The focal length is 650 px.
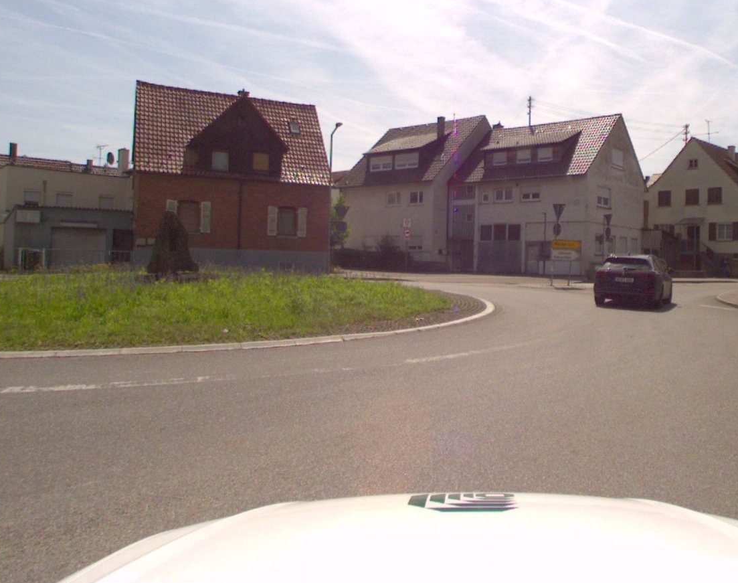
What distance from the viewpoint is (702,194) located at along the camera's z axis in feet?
150

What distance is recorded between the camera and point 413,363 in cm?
836

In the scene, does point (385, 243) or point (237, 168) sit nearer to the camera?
point (237, 168)

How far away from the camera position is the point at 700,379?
7224mm

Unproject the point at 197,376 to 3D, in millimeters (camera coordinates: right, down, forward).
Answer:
(-1868, 926, 7719)

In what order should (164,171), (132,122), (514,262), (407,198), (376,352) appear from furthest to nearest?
1. (407,198)
2. (514,262)
3. (132,122)
4. (164,171)
5. (376,352)

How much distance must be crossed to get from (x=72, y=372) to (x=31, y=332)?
253 cm

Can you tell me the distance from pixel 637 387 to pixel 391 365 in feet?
9.63

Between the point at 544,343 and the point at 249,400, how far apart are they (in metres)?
5.13

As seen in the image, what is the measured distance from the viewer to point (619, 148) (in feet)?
136

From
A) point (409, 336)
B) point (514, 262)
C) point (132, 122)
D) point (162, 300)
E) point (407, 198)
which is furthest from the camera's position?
point (407, 198)

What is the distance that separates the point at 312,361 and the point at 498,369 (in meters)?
2.36

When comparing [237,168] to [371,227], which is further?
[371,227]

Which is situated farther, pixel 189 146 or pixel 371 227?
pixel 371 227

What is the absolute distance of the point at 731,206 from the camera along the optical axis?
44068mm

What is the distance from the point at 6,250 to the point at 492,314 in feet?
94.5

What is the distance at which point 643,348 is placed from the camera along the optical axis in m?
9.54

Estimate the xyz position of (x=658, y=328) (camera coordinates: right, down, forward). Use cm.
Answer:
(562, 72, 1201)

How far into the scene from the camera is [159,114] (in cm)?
3426

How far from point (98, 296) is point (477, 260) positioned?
110ft

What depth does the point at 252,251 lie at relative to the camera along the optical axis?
33.7m

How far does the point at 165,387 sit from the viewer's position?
714 centimetres

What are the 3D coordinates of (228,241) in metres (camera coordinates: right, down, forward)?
(-6.74, -2.49, 33.32)
